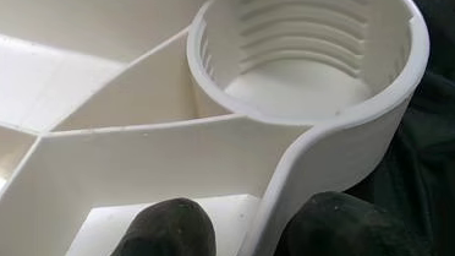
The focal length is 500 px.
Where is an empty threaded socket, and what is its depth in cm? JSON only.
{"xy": [306, 38], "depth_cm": 14.3}
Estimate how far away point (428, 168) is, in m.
0.121
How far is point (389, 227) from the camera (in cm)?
7.5
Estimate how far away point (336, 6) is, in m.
0.133
